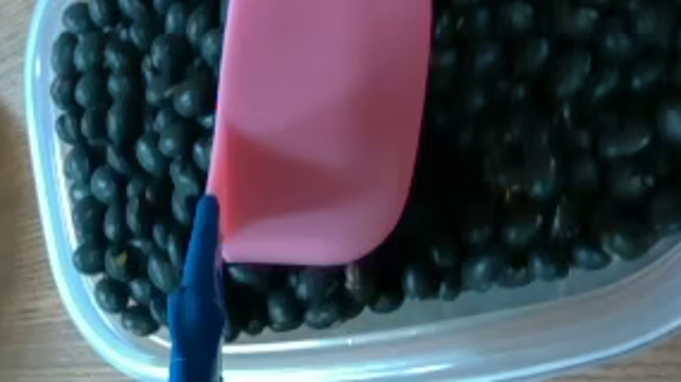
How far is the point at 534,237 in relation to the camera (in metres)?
0.164

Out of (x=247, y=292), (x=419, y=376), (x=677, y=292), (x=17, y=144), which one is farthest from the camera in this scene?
(x=17, y=144)

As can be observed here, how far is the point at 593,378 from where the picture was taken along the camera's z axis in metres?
0.199

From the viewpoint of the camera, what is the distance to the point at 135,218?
6.88 inches

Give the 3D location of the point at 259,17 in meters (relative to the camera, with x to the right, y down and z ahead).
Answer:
(-0.015, -0.030, 0.137)

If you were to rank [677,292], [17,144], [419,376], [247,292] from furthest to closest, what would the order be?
[17,144]
[247,292]
[419,376]
[677,292]

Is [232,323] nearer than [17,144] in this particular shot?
Yes

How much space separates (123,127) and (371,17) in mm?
68

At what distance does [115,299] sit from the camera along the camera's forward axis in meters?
0.180

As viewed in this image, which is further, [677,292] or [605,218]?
[605,218]

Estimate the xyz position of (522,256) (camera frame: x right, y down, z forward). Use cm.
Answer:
(3.6, 1.4, 16.7)

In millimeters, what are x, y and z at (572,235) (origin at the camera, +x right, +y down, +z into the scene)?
(44, 9, 162)

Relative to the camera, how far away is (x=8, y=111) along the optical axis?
12.26 inches

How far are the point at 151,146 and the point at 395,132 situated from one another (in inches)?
2.37

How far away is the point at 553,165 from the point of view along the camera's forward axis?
164 mm

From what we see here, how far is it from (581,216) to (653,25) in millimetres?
38

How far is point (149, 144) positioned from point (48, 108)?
38 millimetres

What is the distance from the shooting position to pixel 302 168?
13.8 centimetres

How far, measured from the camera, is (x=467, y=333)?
0.473 feet

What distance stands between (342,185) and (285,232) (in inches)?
0.53

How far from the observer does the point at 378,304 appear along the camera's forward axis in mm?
170

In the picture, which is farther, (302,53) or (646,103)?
(646,103)

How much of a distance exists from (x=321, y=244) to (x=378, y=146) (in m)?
0.021
